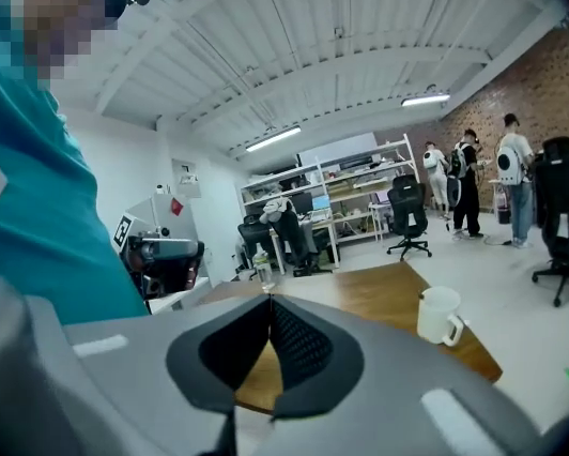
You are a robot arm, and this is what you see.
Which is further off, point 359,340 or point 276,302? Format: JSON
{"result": "point 276,302"}
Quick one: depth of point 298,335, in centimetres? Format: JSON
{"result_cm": 7.8}
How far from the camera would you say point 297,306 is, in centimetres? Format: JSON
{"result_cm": 9.0}
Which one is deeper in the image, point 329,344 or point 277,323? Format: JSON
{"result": "point 277,323"}
